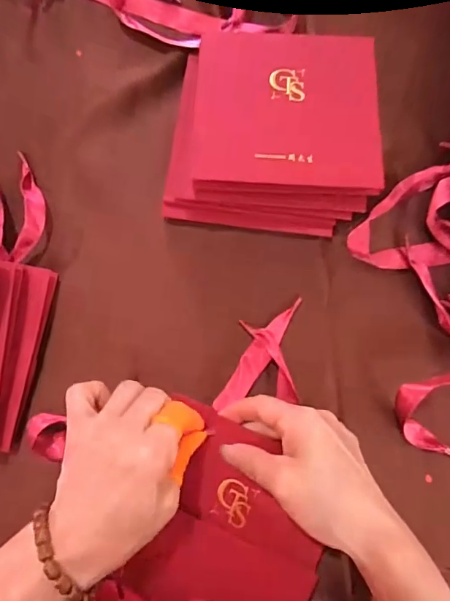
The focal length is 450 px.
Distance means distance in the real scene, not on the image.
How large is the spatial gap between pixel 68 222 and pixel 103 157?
0.064 meters

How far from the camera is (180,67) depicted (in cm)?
39.5

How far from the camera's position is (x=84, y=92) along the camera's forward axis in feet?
1.299

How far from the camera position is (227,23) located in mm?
394

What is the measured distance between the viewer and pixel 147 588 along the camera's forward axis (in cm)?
31.1

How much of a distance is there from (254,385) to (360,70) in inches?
10.20

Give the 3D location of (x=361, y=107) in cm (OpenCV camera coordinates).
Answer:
(10.3, -14.6, 34.0)

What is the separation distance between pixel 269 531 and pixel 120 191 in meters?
0.288

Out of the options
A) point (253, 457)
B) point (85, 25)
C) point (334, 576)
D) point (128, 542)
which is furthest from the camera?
point (85, 25)

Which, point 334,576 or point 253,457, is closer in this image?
point 253,457

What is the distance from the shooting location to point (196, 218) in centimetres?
36.4

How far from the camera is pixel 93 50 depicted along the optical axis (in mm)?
405

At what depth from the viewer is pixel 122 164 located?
38.6 centimetres

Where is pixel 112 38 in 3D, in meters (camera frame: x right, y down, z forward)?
(-0.101, -0.235, 0.406)

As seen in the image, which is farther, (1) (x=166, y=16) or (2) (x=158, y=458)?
(1) (x=166, y=16)

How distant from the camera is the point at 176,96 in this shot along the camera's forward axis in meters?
0.391

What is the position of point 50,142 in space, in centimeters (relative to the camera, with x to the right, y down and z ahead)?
(-14.9, -13.5, 38.5)

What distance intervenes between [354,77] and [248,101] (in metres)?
0.084

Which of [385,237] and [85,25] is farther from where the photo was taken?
[85,25]

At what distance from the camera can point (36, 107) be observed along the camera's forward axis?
1.297 feet

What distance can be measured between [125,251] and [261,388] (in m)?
0.160

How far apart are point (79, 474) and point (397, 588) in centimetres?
18.5

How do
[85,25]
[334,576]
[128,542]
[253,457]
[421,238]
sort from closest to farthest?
1. [128,542]
2. [253,457]
3. [334,576]
4. [421,238]
5. [85,25]
